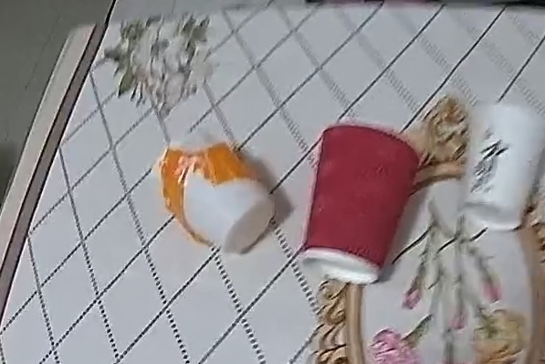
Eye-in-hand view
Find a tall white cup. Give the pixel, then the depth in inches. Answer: 502,166, 16.9 inches
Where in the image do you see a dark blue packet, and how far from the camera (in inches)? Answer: I can't find the dark blue packet in this picture.
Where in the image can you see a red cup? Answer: 358,194
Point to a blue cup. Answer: The camera can't see the blue cup from here.
